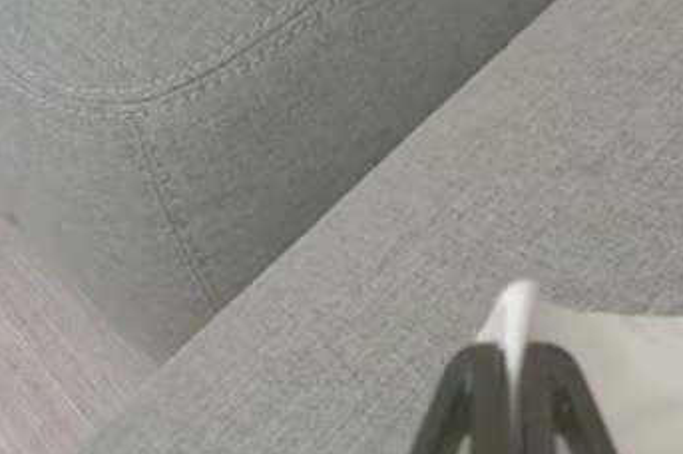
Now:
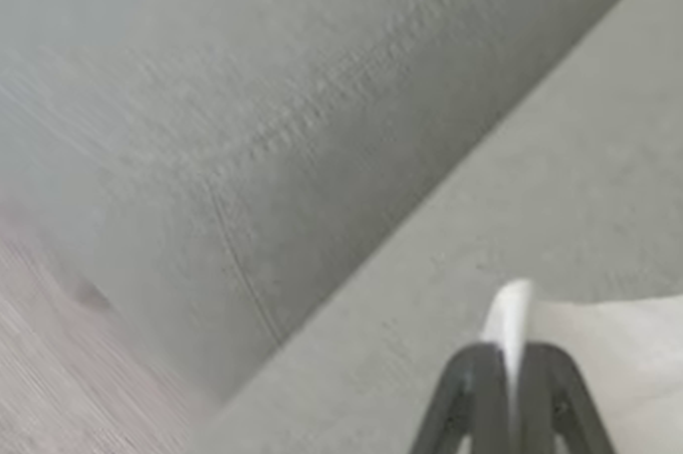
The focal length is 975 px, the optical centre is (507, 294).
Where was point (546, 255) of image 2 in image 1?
[507, 250]
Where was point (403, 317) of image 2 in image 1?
[340, 310]
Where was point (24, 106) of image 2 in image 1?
out of view
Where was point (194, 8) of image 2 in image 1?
out of view
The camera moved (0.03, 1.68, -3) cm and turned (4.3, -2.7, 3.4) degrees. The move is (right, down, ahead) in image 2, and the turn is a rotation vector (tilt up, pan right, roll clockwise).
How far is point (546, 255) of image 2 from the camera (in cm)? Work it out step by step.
Same point in image 1: (507, 250)
Lens distortion: small
With the camera's turn undone = (507, 250) rotated by (-4.3, 2.7, -3.4) degrees = (553, 322)
Disparity in y = 322 - 255 = 67 px
Pixels from centre = 322 - 294 = 28 px
Depth = (focal length × move down - pixels from centre × move ahead) / disparity = (975 × 1.68 - 28 × (-3)) / 67 = (1638 - (-84)) / 67 = 1722 / 67 = 25.7 cm
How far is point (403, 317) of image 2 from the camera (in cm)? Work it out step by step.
Same point in image 1: (340, 310)
Lens distortion: small
With the camera's turn undone = (340, 310) rotated by (-4.3, 2.7, -3.4) degrees = (390, 392)
Disparity in y = 392 - 317 = 75 px
Pixels from centre = 392 - 294 = 98 px
Depth = (focal length × move down - pixels from centre × move ahead) / disparity = (975 × 1.68 - 98 × (-3)) / 75 = (1638 - (-294)) / 75 = 1932 / 75 = 25.8 cm
